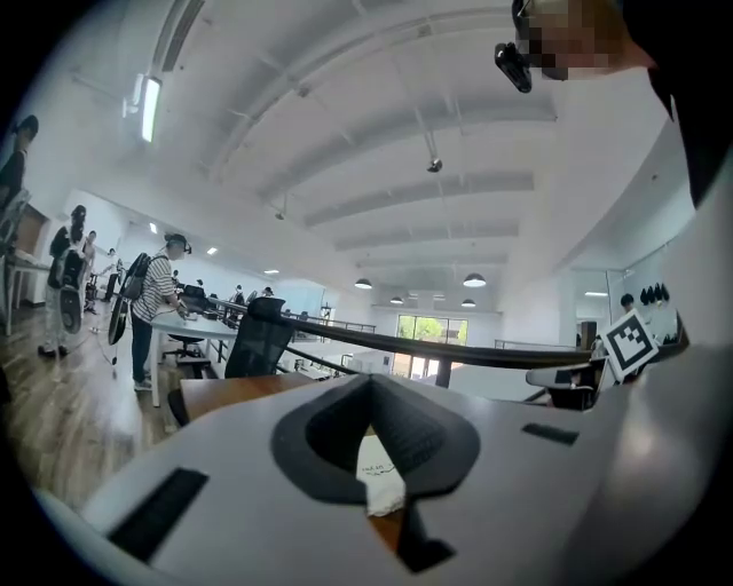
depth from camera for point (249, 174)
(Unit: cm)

281.5

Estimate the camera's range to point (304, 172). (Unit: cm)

292.8

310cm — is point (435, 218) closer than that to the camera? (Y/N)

N

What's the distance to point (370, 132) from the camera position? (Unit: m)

2.059

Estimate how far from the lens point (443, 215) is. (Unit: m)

3.791

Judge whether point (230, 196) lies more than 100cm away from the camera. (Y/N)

Y

